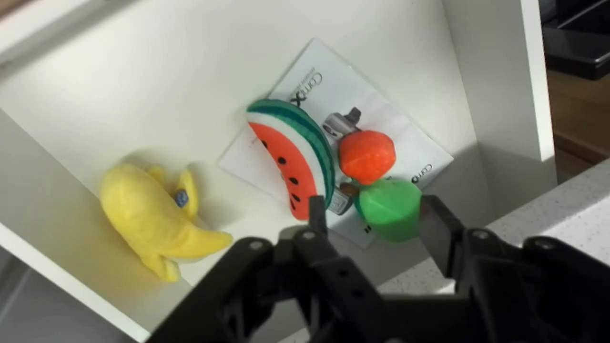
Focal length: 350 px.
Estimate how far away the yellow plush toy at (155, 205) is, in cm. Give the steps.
True span ≈ 9.7 cm
Edges: (128, 164), (191, 258)
Span in the image = √((191 − 128)² + (258 − 164)²) = 113 px
Depth = focal length × true span ÷ span in the image = 350 × 9.7 ÷ 113 = 30.0 cm
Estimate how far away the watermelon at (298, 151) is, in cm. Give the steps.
True span ≈ 4.8 cm
Edges: (276, 162), (325, 139)
Span in the image = √((325 − 276)² + (162 − 139)²) = 54 px
Depth = focal length × true span ÷ span in the image = 350 × 4.8 ÷ 54 = 31.1 cm
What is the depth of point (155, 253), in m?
0.301
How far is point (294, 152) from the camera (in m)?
0.295
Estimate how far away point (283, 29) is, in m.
0.292
